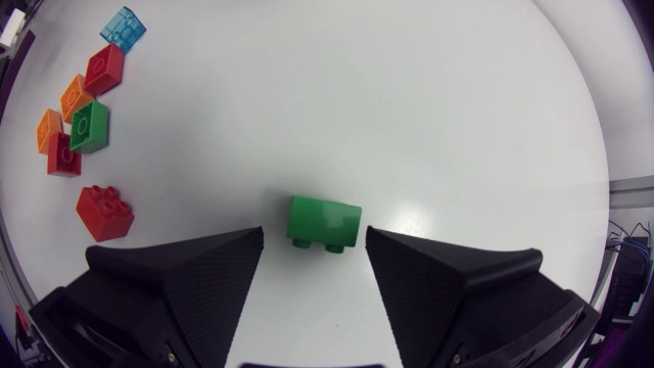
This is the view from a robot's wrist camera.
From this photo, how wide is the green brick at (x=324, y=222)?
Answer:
about 1.9 cm
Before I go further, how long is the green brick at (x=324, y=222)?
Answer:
about 3.2 cm
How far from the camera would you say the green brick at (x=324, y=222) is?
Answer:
about 10.1 cm
